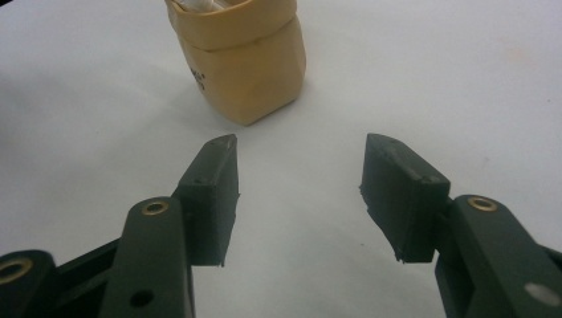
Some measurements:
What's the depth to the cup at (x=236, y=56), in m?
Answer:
0.147 m
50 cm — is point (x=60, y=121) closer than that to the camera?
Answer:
yes
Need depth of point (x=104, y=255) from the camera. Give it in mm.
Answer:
67 mm
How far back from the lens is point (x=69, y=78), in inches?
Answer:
10.0 in
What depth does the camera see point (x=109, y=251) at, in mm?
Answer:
68 mm
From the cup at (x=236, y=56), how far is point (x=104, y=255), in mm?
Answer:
111 mm
